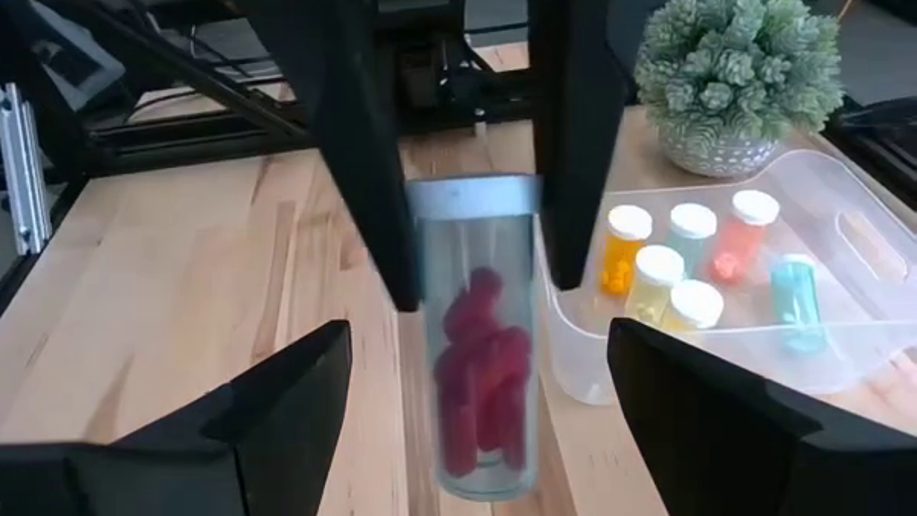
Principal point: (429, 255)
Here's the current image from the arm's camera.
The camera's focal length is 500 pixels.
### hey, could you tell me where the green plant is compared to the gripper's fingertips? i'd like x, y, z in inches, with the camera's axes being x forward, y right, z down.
9.0, 7.7, -6.1

